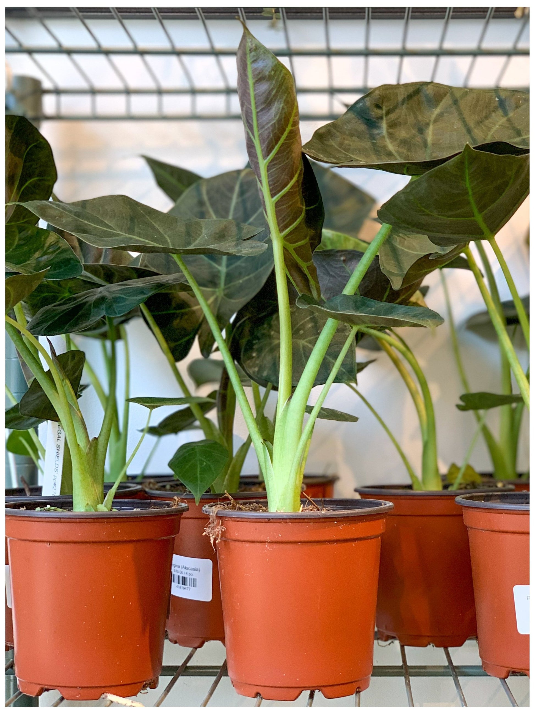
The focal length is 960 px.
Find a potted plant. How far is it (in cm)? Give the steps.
Location: (437, 224)
Endpoints: (424, 644), (437, 87)
Apparent span = √((437 − 424)² + (644 − 87)²) = 557 px
Actual span ≈ 46.7 cm
Depth = focal length × actual span / apparent span = 960 × 46.7 / 557 = 80.5 cm
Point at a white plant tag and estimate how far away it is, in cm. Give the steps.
Location: (53, 459)
Endpoints: (51, 495), (56, 421)
Apparent span = √((56 − 51)² + (495 − 421)²) = 74 px
Actual span ≈ 7.3 cm
Depth = focal length × actual span / apparent span = 960 × 7.3 / 74 = 94.7 cm
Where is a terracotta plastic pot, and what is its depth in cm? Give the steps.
Location: (90, 595)
Endpoints: (77, 697), (114, 500)
Apparent span = √((114 − 77)² + (697 − 500)²) = 200 px
Actual span ≈ 17.1 cm
Depth = focal length × actual span / apparent span = 960 × 17.1 / 200 = 82.1 cm
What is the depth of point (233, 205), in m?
1.099
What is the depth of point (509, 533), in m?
0.824
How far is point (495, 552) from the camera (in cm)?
83.4
